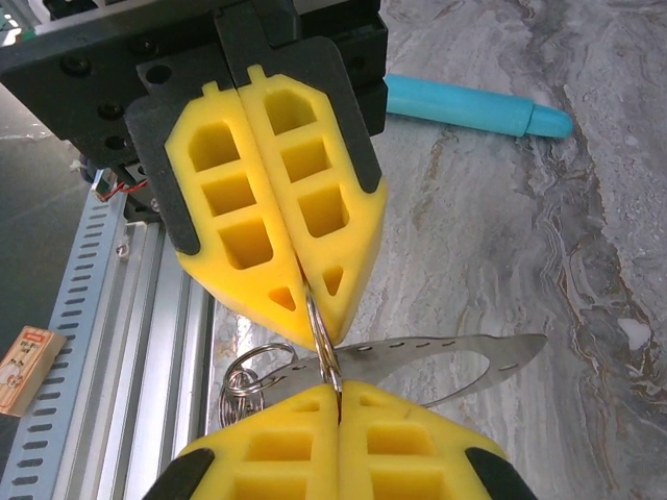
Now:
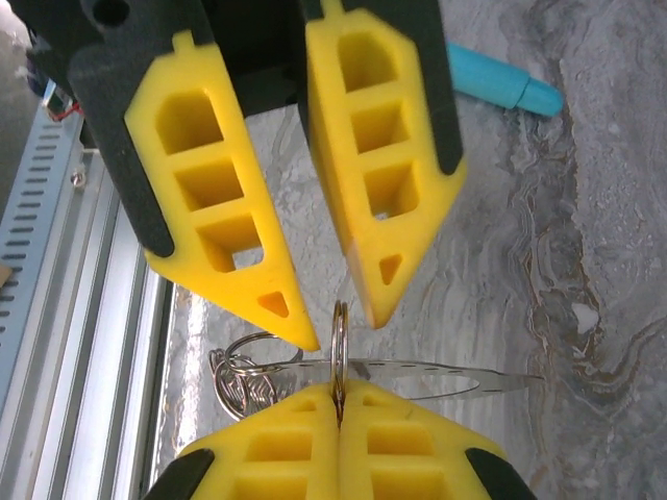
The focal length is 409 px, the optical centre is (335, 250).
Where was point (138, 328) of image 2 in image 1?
[180, 384]
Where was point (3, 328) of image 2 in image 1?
[59, 394]
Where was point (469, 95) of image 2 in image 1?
[478, 129]
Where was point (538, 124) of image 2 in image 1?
[551, 147]
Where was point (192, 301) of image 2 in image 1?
[229, 352]
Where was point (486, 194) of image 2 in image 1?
[508, 219]
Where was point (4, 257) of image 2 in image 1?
[60, 328]
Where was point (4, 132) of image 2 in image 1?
[61, 217]
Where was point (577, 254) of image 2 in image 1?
[615, 268]
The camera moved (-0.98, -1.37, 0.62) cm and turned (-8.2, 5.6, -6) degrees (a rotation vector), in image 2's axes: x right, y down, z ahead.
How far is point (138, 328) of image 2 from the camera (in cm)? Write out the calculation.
Match in image 1: (180, 384)
Lens distortion: small
With the camera's turn undone = (180, 384) rotated by (8.2, -5.6, 6) degrees = (128, 307)
Shift in y = 307 − 328 = -21 px
Pixels from centre = 307 − 250 = 57 px
Depth = (focal length × move down − pixels from centre × move ahead) ÷ shift = (409 × (-1.37) − 57 × 0.62) ÷ (-21) = (-560.33 − 35.34) ÷ (-21) = -595.67 ÷ (-21) = 28.4 cm
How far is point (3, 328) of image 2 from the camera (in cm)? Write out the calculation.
Match in image 1: (59, 394)
Lens distortion: small
With the camera's turn undone = (59, 394) rotated by (8.2, -5.6, 6) degrees = (-3, 307)
Shift in y = 307 − 328 = -21 px
Pixels from centre = 307 − 250 = 57 px
Depth = (focal length × move down − pixels from centre × move ahead) ÷ shift = (409 × (-1.37) − 57 × 0.62) ÷ (-21) = (-560.33 − 35.34) ÷ (-21) = -595.67 ÷ (-21) = 28.4 cm
